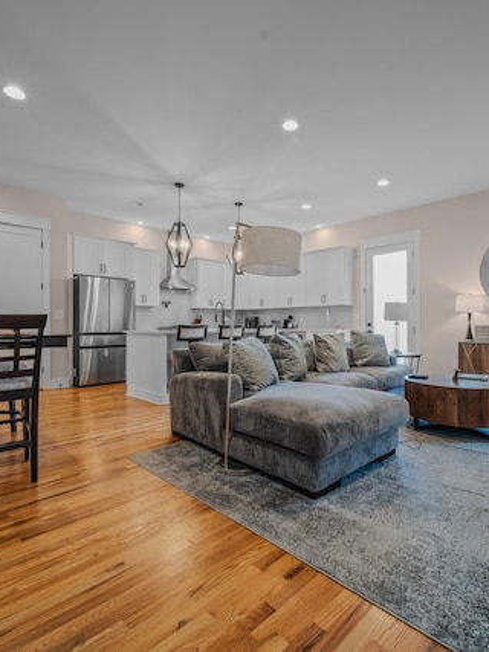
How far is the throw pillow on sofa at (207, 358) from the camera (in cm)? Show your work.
Opposite edges: (189, 355), (227, 355)
Physical size ≈ 29.3 cm
Size in pixels = 227 − 189 = 38 px
Focal length ≈ 370 px
Distance = focal length × physical size / size in pixels = 370 × 29.3 / 38 = 285.3 cm
